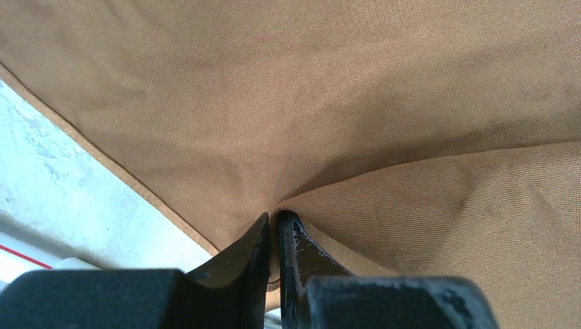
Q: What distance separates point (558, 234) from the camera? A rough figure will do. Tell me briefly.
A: Around 130 mm.
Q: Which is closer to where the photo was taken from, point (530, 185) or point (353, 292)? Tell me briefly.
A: Point (353, 292), by the look of it.
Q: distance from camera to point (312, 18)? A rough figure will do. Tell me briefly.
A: Looks like 110 mm.
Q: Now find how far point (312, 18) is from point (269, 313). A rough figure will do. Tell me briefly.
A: Around 182 mm.
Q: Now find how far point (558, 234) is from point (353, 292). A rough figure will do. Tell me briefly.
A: 148 mm or so.
